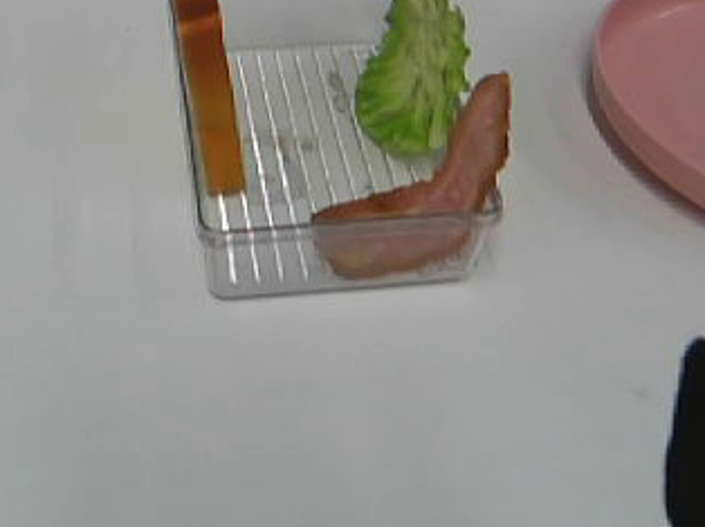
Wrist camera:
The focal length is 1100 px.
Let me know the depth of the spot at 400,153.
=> Around 57.1 centimetres.
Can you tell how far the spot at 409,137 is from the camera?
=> Approximately 55.6 centimetres.
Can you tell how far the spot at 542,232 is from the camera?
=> Looks like 54.9 centimetres.
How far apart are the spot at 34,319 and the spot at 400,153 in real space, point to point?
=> It comes to 20.4 centimetres.
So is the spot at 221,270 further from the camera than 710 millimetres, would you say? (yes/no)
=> no
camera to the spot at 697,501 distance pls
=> About 12.5 centimetres from the camera.
